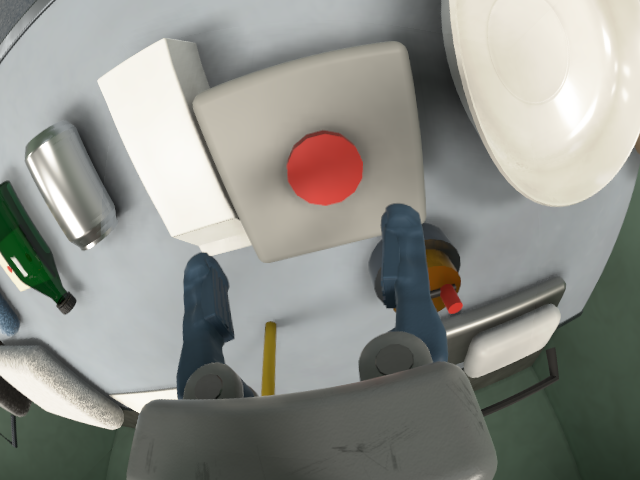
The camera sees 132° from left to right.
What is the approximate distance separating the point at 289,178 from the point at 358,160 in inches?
1.59

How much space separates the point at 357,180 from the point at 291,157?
4.0 cm

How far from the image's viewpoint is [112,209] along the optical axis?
21.8 centimetres

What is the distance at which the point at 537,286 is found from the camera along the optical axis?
36.1 cm

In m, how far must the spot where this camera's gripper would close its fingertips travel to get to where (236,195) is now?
0.071

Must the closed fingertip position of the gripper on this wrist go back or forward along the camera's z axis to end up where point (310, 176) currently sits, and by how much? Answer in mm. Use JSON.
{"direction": "forward", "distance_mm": 33}

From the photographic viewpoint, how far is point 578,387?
181.5cm

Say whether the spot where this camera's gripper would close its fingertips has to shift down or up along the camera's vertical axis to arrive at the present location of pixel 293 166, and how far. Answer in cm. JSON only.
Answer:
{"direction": "up", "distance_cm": 4.4}

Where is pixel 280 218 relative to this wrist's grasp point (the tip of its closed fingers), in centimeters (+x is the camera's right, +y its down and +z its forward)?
(-1.7, -1.7, 5.8)

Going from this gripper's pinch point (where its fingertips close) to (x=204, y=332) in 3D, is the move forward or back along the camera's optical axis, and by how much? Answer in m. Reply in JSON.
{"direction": "back", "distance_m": 0.037}

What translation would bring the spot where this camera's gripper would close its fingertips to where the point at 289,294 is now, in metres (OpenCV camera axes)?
(-0.027, 0.062, 0.205)

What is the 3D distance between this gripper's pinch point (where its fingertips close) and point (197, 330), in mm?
56

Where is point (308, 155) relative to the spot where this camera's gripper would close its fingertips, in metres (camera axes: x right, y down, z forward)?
(0.003, -0.050, 0.025)

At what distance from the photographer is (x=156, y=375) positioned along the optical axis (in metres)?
0.445

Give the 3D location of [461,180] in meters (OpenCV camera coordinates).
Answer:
(0.145, -0.061, 0.256)

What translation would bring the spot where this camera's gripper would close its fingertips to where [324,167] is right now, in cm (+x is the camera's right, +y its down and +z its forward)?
(1.2, -4.4, 3.0)

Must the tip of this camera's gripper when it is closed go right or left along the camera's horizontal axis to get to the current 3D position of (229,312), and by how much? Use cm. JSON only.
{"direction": "left", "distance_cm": 2.7}

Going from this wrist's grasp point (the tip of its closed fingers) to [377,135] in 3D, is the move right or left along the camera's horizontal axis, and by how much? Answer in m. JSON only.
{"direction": "right", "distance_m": 0.043}

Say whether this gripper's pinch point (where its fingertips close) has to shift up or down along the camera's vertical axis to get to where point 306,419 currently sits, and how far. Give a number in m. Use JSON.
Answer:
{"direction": "down", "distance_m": 0.027}

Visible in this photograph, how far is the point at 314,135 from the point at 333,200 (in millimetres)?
41
